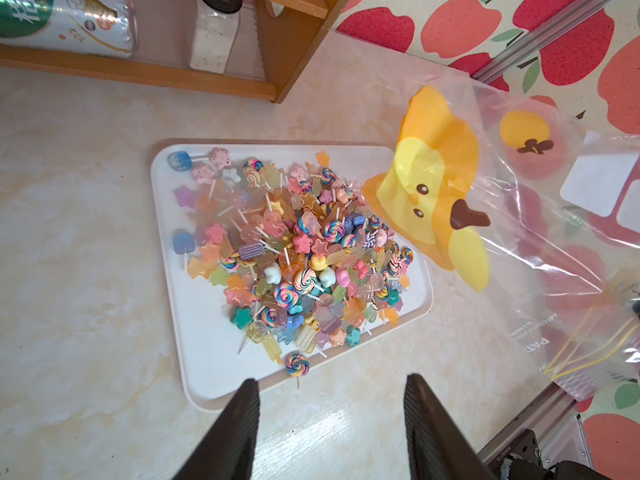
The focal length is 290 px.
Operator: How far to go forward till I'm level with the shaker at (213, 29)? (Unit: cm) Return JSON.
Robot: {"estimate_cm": 28.3}
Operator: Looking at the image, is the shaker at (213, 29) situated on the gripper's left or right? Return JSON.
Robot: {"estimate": "left"}
